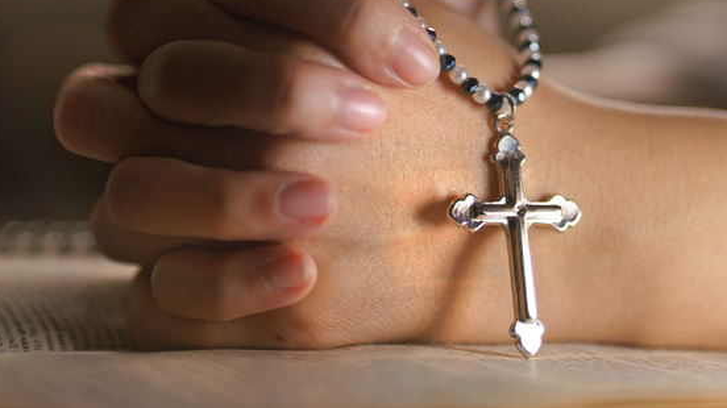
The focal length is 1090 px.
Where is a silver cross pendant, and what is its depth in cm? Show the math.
Position in the image: (518, 234)
Edges: (502, 134), (534, 354)
Apparent size = sqrt((534 - 502)^2 + (354 - 134)^2) = 222 px
Physical size: about 4.7 cm
Depth = focal length * physical size / apparent size = 1090 * 4.7 / 222 = 23.1 cm
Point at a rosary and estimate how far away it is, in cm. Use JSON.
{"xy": [509, 150], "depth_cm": 23.5}
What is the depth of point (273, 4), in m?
0.230
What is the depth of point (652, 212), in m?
0.251
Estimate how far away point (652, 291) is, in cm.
24.8
